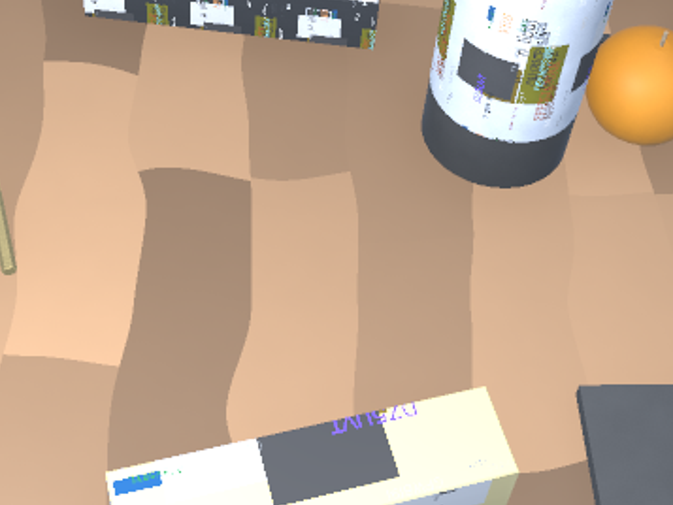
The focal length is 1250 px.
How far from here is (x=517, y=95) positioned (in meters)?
0.65

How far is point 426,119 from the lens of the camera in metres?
0.72

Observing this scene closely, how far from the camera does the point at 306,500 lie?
55.1 centimetres

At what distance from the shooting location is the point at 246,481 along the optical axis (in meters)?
0.55

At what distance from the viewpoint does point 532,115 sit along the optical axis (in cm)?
66.6
